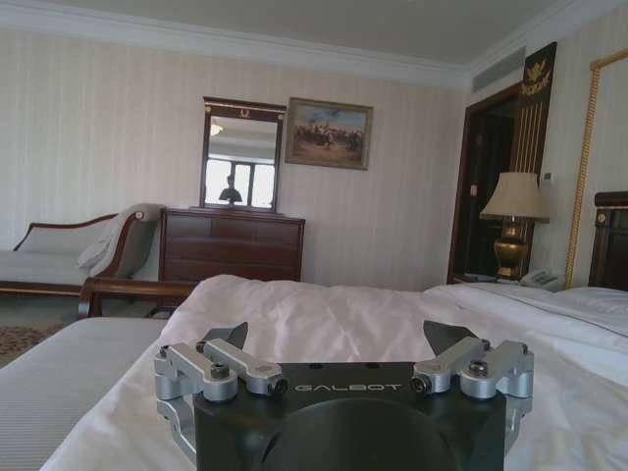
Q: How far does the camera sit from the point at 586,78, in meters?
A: Approximately 2.41 m.
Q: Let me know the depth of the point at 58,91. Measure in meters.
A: 3.32 m from the camera.
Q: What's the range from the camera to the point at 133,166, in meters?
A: It's about 3.46 m away.
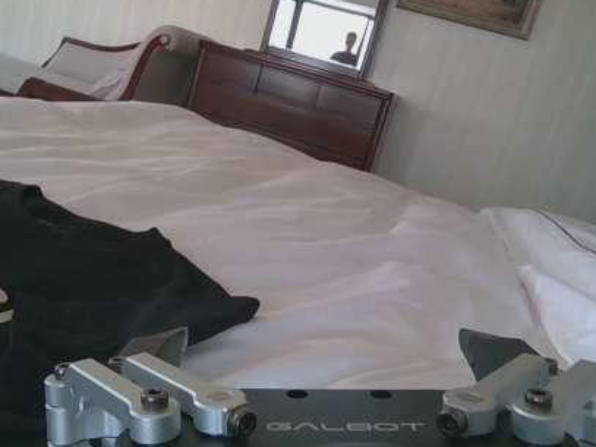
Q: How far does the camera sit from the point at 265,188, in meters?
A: Approximately 1.09 m.
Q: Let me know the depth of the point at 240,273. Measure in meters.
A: 0.66 m from the camera.
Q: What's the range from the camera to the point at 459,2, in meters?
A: It's about 3.37 m away.
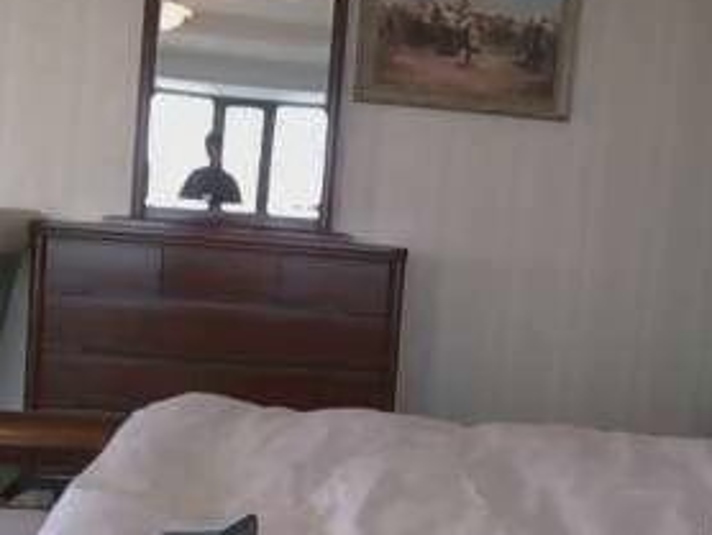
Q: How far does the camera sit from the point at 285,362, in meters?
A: Approximately 3.23 m.
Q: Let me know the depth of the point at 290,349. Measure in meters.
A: 3.23 m from the camera.
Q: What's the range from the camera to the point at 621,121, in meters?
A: It's about 3.77 m away.
